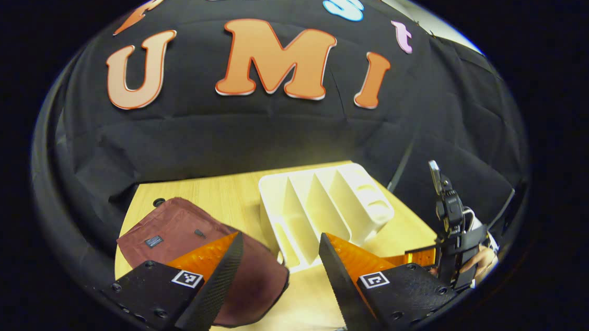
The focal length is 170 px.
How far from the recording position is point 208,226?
0.351 meters

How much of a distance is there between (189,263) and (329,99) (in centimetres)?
66.2

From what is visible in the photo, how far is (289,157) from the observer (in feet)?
2.377

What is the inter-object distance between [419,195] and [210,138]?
4.165 feet

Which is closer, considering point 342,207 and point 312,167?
point 342,207

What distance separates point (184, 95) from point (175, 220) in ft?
1.364

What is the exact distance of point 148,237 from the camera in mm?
253

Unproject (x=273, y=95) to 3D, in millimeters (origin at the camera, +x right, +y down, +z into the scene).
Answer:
(-64, -262, 505)

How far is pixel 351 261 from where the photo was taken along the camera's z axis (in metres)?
0.091

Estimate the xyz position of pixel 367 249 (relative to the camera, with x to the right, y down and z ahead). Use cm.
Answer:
(23.6, 29.1, 42.5)

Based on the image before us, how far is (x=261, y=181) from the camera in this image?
425mm

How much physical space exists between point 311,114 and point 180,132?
486 millimetres

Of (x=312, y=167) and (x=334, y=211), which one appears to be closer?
(x=334, y=211)

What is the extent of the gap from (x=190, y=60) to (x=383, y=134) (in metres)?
0.971

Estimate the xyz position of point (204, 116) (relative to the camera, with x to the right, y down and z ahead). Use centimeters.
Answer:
(-28.5, -18.5, 46.2)

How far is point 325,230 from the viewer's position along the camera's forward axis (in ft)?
1.463

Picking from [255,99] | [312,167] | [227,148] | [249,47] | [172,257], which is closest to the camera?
[172,257]

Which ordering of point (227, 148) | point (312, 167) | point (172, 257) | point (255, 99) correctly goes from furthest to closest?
point (312, 167) → point (227, 148) → point (255, 99) → point (172, 257)

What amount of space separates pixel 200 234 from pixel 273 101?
0.502 m

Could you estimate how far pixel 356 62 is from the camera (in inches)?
20.34

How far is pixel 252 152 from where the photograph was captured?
63.7 cm

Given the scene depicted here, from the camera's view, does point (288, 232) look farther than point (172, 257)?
Yes

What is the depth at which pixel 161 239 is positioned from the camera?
0.270 m
